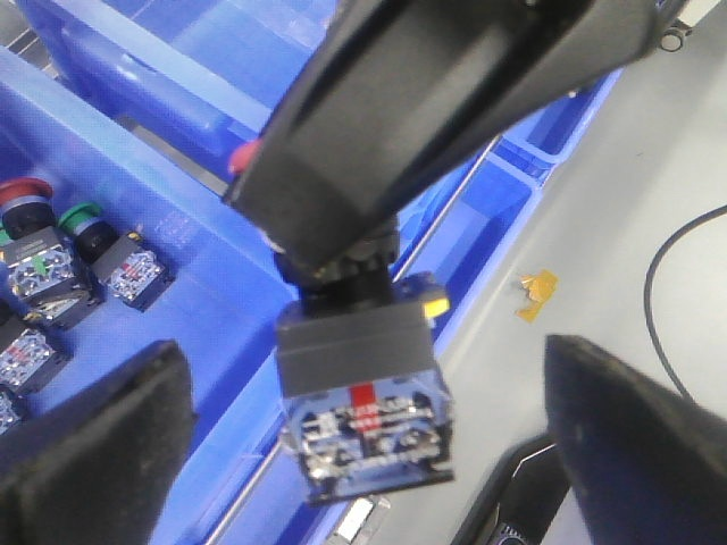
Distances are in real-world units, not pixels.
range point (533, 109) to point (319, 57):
4 centimeters
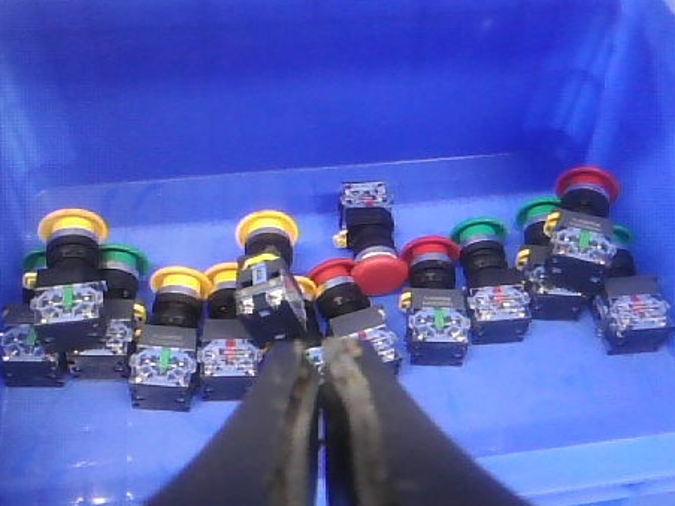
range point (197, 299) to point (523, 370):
20 centimeters
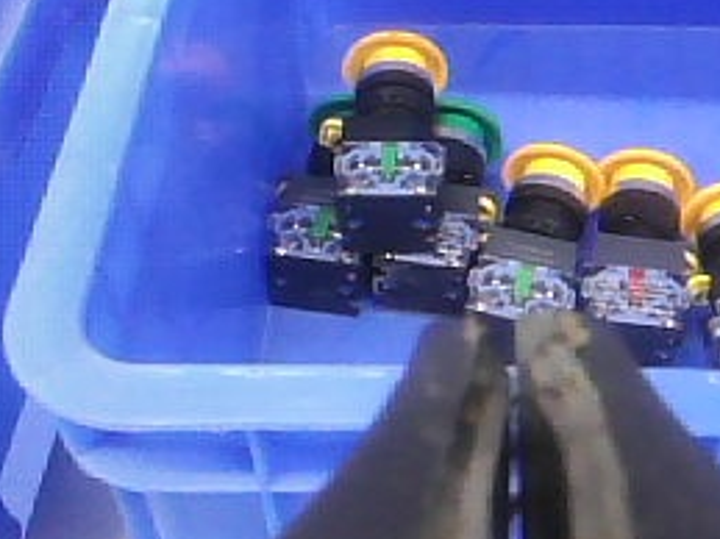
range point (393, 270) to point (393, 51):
8 centimeters
